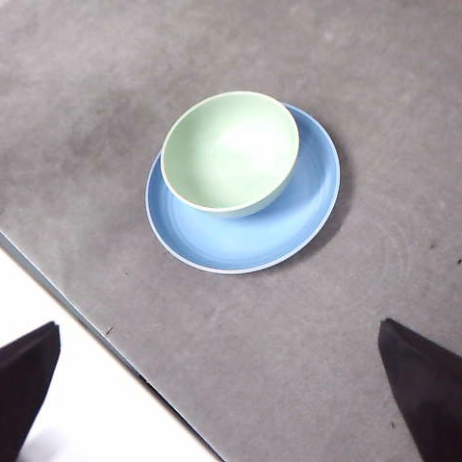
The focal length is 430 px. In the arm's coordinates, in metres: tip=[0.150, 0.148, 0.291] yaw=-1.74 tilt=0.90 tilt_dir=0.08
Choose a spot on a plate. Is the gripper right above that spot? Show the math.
Plate: pixel (289, 221)
Going straight down, the gripper lands at: (318, 419)
Gap right in the picture ≈ -0.009 m
Gap up in the picture ≈ 0.175 m
Picture right, in the arm's axes = (cos(yaw), sin(yaw)) = (cos(-1.74), sin(-1.74)) = (-0.168, -0.986)
Picture up, in the arm's axes = (-sin(yaw), cos(yaw)) = (0.986, -0.168)
Move = gap right × picture right + gap up × picture up = -0.009 × (-0.168, -0.986) + 0.175 × (0.986, -0.168) = (0.174, -0.021) m
Goal = tip + move = (0.150, 0.148) + (0.174, -0.021) = (0.324, 0.127) m
Distance to move = √(0.174² + (-0.021)²) = 0.175 m
Lined up (within 0.02 m)? 0.175 ≥ 0.02, so no
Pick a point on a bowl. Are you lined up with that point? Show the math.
Bowl: pixel (231, 148)
Going straight down, the gripper lands at: (318, 419)
Gap right in the picture ≈ -0.063 m
Gap up in the picture ≈ 0.265 m
Picture right, in the arm's axes = (cos(yaw), sin(yaw)) = (cos(-1.74), sin(-1.74)) = (-0.168, -0.986)
Picture up, in the arm's axes = (-sin(yaw), cos(yaw)) = (0.986, -0.168)
Move = gap right × picture right + gap up × picture up = -0.063 × (-0.168, -0.986) + 0.265 × (0.986, -0.168) = (0.272, 0.018) m
Goal = tip + move = (0.150, 0.148) + (0.272, 0.018) = (0.422, 0.166) m
Distance to move = √(0.272² + 0.018²) = 0.273 m
Lined up (within 0.02 m)? 0.273 ≥ 0.02, so no
